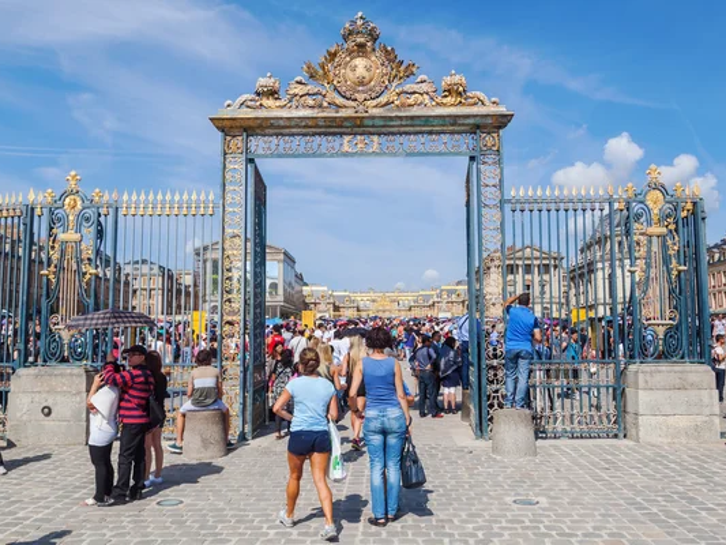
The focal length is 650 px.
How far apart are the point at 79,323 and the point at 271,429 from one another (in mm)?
4243

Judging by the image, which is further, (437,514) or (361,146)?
(361,146)

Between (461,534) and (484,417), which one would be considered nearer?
(461,534)

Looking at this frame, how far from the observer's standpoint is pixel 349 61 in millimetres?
10915

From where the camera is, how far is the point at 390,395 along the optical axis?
6.26 metres

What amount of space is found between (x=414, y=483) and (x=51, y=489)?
446 centimetres

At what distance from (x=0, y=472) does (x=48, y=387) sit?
2.07m

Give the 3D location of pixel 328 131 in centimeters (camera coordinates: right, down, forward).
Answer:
(-58, -239, 1103)

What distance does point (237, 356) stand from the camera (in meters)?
11.0

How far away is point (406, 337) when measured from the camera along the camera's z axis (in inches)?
1151

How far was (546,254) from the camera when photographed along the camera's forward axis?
41.5 feet

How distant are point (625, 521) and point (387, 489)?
233 cm

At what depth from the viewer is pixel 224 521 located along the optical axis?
6.41 metres

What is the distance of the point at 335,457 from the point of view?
604 cm

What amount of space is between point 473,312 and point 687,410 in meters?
3.64

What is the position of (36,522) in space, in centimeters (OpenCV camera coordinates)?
(-321, 245, 640)

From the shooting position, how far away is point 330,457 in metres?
6.16

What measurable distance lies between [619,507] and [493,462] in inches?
94.2

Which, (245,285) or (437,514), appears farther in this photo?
(245,285)

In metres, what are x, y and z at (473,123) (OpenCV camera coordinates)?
(1.84, -2.49, 10.86)

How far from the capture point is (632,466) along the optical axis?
8.64m

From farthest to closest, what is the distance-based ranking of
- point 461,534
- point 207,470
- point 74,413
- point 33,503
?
point 74,413 > point 207,470 > point 33,503 > point 461,534

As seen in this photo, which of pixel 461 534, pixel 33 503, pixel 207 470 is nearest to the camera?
pixel 461 534
